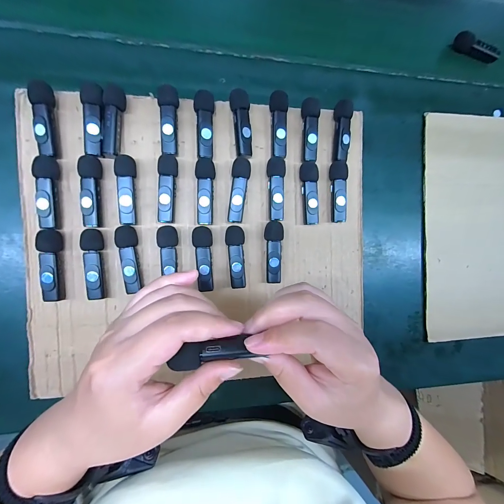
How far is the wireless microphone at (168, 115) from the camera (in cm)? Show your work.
Opposite edges: (166, 84), (172, 155)
Actual span parallel to the image plane: about 7.0 cm
Span in pixels = sqrt((172 - 166)^2 + (155 - 84)^2) = 71 px
Focal length: about 270 px
Depth = focal length * actual span / span in pixels = 270 * 7.0 / 71 = 26.6 cm
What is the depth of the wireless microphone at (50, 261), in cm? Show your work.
Opposite edges: (49, 229), (50, 301)
Actual span parallel to the image plane: about 6.8 cm
Span in pixels = sqrt((50 - 49)^2 + (301 - 229)^2) = 72 px
Depth = focal length * actual span / span in pixels = 270 * 6.8 / 72 = 25.5 cm
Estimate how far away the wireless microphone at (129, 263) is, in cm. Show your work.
Opposite edges: (122, 225), (137, 292)
Actual span parallel to the image plane: about 6.7 cm
Span in pixels = sqrt((137 - 122)^2 + (292 - 225)^2) = 69 px
Depth = focal length * actual span / span in pixels = 270 * 6.7 / 69 = 26.2 cm
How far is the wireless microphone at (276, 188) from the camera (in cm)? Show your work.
Opposite edges: (276, 156), (276, 220)
Actual span parallel to the image plane: about 6.7 cm
Span in pixels = 220 - 156 = 64 px
Depth = focal length * actual span / span in pixels = 270 * 6.7 / 64 = 28.3 cm
